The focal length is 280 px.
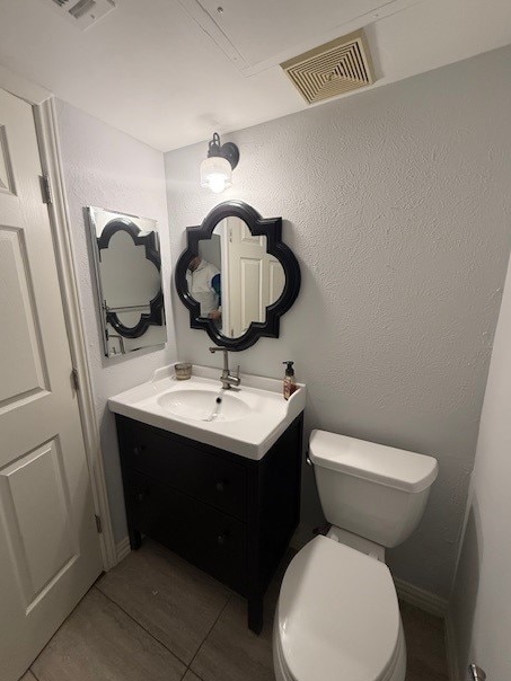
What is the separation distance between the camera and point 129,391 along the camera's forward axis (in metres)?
1.41

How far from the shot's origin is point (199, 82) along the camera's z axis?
0.99 m

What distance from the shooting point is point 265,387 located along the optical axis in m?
1.45

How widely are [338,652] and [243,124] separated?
1.88 m

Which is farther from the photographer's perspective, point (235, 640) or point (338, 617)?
point (235, 640)

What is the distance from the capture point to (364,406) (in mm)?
1252

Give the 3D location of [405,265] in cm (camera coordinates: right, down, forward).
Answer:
(58, -29, 110)

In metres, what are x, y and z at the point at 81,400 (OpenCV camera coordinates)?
(-0.75, 0.26, 1.21)

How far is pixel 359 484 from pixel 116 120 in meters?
1.79

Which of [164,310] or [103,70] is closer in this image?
[103,70]

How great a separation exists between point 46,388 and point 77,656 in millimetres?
1056

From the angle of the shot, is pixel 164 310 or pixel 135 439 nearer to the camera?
pixel 135 439

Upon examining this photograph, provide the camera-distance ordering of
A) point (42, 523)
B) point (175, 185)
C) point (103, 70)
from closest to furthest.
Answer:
point (103, 70)
point (42, 523)
point (175, 185)

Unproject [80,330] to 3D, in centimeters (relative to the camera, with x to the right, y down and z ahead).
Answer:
(-73, -4, 117)

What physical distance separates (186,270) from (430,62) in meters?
1.24

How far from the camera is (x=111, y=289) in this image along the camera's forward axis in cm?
130

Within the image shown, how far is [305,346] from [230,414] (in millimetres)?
494

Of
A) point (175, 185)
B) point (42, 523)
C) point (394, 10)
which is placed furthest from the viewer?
point (175, 185)

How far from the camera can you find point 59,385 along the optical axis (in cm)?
111

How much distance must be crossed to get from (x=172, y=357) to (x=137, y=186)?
0.92m

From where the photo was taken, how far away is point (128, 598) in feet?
4.22

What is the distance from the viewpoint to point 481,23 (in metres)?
0.79

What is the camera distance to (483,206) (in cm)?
96
